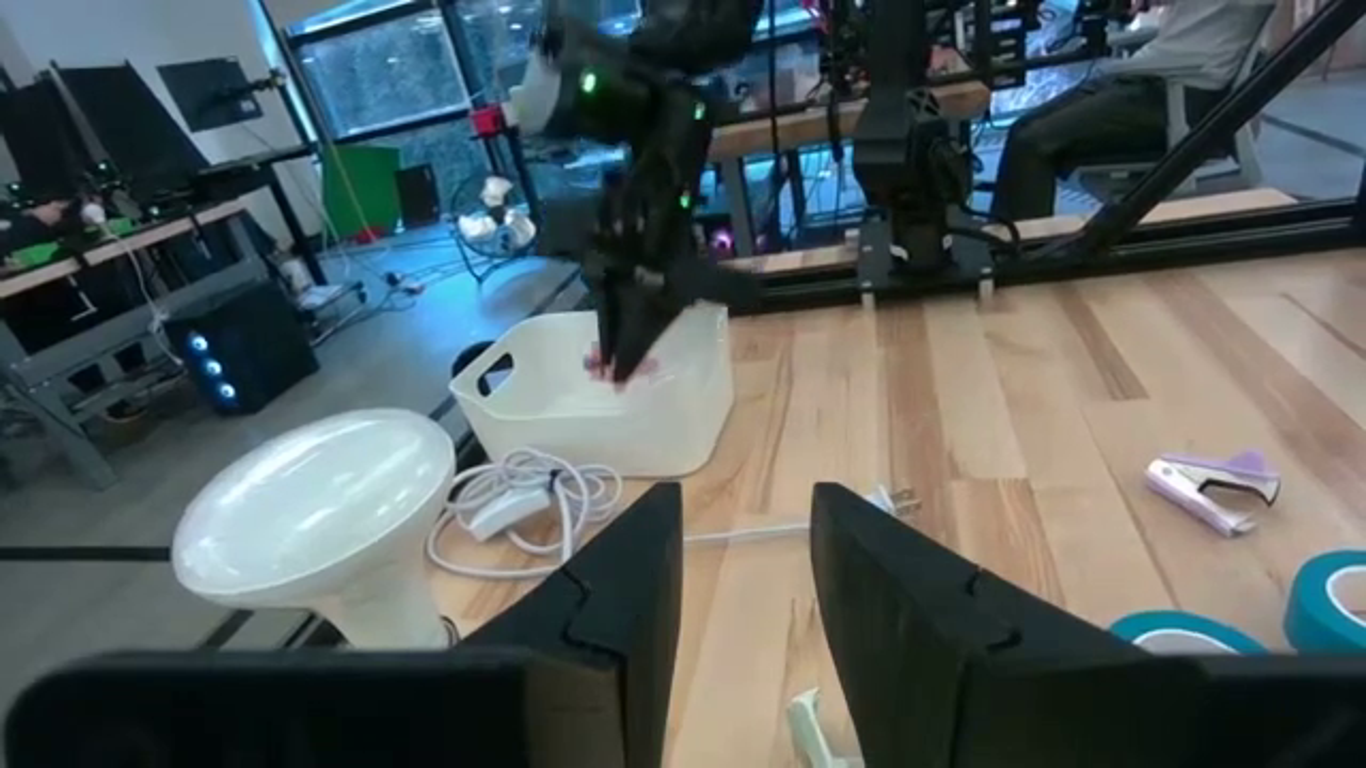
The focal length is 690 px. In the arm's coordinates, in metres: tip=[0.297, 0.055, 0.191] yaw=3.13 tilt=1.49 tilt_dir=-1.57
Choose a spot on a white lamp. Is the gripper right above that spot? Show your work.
White lamp: pixel (306, 525)
Where the gripper would land: below the image
Offset right in the image ≈ -0.142 m
Offset up in the image ≈ 0.087 m
Image right, in the arm's axes = (cos(yaw), sin(yaw)) = (cos(3.13), sin(3.13)) = (-1.000, 0.012)
Image up, in the arm's axes = (-sin(yaw), cos(yaw)) = (-0.012, -1.000)
Move = offset right × image right + offset up × image up = -0.142 × (-1.000, 0.012) + 0.087 × (-0.012, -1.000) = (0.141, -0.089) m
Target = tip + move = (0.297, 0.055) + (0.141, -0.089) = (0.438, -0.034) m
Distance to move = √(0.141² + (-0.089)²) = 0.167 m
Lined up (within 0.02 m)? 0.167 ≥ 0.02, so no
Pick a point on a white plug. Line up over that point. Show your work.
White plug: pixel (523, 502)
Where the gripper would land: below the image
Offset right in the image ≈ -0.158 m
Offset up in the image ≈ 0.293 m
Image right, in the arm's axes = (cos(yaw), sin(yaw)) = (cos(3.13), sin(3.13)) = (-1.000, 0.012)
Image up, in the arm's axes = (-sin(yaw), cos(yaw)) = (-0.012, -1.000)
Move = offset right × image right + offset up × image up = -0.158 × (-1.000, 0.012) + 0.293 × (-0.012, -1.000) = (0.154, -0.295) m
Target = tip + move = (0.297, 0.055) + (0.154, -0.295) = (0.451, -0.240) m
Distance to move = √(0.154² + (-0.295)²) = 0.333 m
Lined up before moving (within 0.02 m)? 0.333 ≥ 0.02, so no
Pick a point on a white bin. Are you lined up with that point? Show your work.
White bin: pixel (643, 429)
Where the gripper would land: below the image
Offset right in the image ≈ -0.074 m
Offset up in the image ≈ 0.321 m
Image right, in the arm's axes = (cos(yaw), sin(yaw)) = (cos(3.13), sin(3.13)) = (-1.000, 0.012)
Image up, in the arm's axes = (-sin(yaw), cos(yaw)) = (-0.012, -1.000)
Move = offset right × image right + offset up × image up = -0.074 × (-1.000, 0.012) + 0.321 × (-0.012, -1.000) = (0.070, -0.322) m
Target = tip + move = (0.297, 0.055) + (0.070, -0.322) = (0.367, -0.267) m
Distance to move = √(0.070² + (-0.322)²) = 0.330 m
Lined up (within 0.02 m)? 0.330 ≥ 0.02, so no
